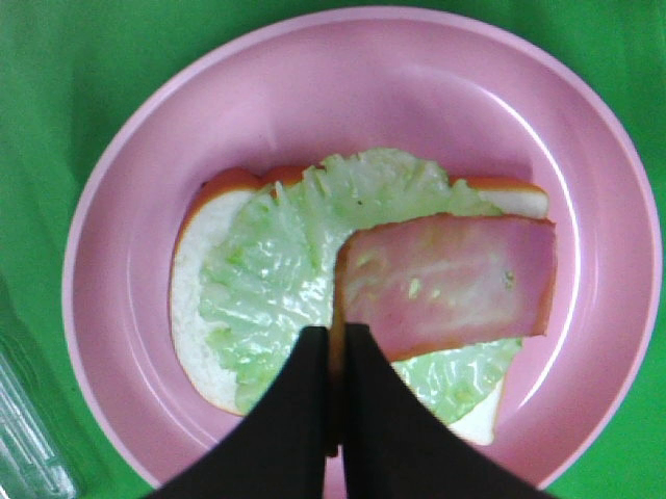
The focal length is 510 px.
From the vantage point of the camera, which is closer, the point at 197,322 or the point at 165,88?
the point at 165,88

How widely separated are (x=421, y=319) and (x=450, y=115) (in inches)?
2.86

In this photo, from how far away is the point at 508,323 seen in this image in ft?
0.58

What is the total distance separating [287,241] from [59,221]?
87 millimetres

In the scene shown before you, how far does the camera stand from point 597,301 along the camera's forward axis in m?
0.20

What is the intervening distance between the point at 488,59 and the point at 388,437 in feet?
0.43

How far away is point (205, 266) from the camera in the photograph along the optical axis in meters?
0.18

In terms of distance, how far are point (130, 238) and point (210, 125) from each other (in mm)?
48

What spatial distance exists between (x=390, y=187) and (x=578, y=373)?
0.12m

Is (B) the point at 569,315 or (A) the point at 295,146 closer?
(A) the point at 295,146

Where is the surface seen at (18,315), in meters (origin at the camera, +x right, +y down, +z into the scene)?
(-0.120, 0.034, 0.200)

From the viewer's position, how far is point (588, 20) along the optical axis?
0.630 feet

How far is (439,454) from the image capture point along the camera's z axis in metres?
0.07

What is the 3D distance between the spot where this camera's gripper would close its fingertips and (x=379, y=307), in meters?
0.04

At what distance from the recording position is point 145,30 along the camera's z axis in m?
0.18

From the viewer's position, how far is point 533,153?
186mm

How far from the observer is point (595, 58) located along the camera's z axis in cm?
19.6

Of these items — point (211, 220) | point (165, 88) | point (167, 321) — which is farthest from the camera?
point (167, 321)

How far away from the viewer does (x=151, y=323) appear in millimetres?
194

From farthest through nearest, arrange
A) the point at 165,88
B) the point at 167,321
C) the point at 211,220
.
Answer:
1. the point at 167,321
2. the point at 211,220
3. the point at 165,88

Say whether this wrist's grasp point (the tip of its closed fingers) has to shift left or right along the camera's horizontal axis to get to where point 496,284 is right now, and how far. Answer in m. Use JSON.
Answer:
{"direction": "right", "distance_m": 0.055}

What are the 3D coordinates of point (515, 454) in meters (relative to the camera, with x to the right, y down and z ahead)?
(0.078, 0.096, 0.219)

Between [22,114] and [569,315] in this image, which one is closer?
[22,114]

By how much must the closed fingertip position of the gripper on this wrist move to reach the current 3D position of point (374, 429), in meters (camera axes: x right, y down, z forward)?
(0.006, -0.002, -0.045)

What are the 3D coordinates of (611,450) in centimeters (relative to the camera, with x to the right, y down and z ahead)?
(13.5, 10.8, 24.9)

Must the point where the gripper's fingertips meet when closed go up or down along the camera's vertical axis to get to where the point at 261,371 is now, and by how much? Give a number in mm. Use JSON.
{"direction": "down", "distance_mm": 22}

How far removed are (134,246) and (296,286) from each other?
5.8 cm
